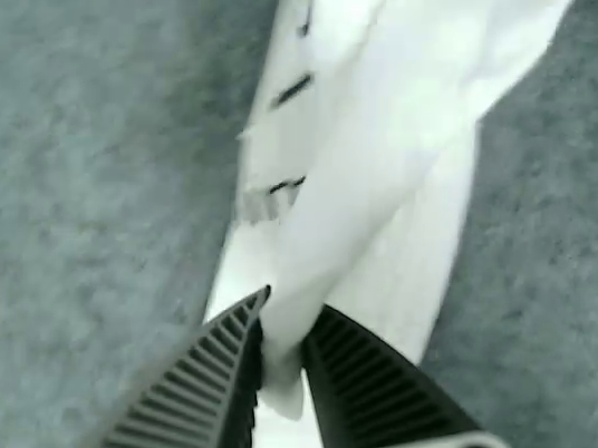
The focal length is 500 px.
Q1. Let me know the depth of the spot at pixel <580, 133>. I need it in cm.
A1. 17.7 centimeters

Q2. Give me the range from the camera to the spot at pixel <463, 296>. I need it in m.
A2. 0.195 meters

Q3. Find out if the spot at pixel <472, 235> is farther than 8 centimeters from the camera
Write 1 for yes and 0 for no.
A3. 1

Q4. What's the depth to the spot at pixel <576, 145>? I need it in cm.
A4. 17.8 centimeters

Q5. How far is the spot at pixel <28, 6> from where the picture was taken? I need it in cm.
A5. 21.7 centimeters

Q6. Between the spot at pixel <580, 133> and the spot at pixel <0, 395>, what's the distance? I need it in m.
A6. 0.285 meters

